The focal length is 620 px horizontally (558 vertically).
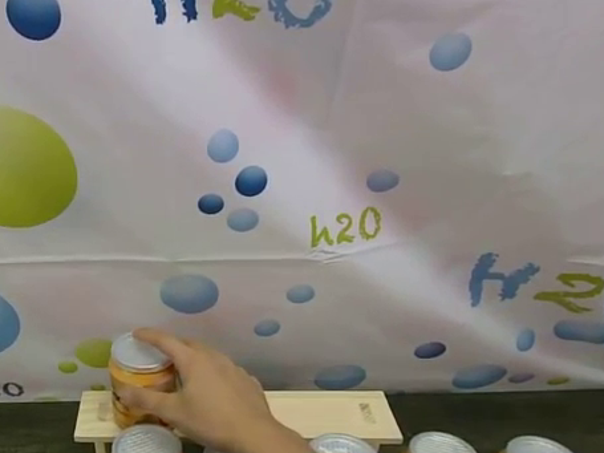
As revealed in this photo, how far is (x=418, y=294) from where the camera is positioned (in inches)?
27.28

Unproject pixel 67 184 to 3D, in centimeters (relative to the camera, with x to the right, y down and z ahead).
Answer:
(-19.8, -4.3, 51.6)

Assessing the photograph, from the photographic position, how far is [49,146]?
49.2cm

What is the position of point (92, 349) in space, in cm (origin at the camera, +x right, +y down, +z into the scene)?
(-22.8, 15.0, 65.6)

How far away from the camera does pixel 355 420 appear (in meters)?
0.598

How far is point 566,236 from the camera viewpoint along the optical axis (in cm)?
64.6

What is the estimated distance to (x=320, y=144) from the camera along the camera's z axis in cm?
57.2

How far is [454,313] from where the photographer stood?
0.722m

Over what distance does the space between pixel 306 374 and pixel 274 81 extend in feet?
1.269

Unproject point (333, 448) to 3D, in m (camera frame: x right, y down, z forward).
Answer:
(0.027, 0.201, 0.518)

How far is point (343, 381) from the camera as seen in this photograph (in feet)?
2.493

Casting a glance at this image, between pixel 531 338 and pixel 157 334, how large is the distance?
0.454 metres

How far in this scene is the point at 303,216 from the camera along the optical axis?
58.8 cm

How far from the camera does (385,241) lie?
2.123 ft
